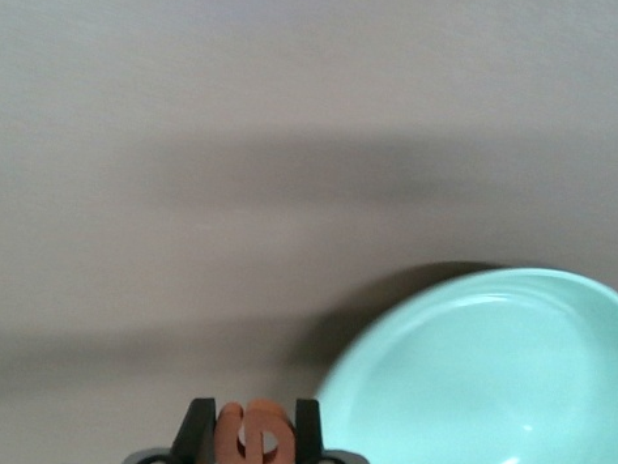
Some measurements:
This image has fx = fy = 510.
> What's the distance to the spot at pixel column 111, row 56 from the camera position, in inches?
roughly 7.9 inches
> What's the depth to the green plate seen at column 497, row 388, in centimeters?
roughly 27.2 centimeters
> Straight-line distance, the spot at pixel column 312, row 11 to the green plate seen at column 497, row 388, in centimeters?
roughly 21.1 centimeters
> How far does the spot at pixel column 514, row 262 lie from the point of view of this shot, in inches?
roughly 10.2 inches
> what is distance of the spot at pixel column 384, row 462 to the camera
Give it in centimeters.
roughly 27.1 centimeters
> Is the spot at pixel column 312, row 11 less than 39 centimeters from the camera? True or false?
true
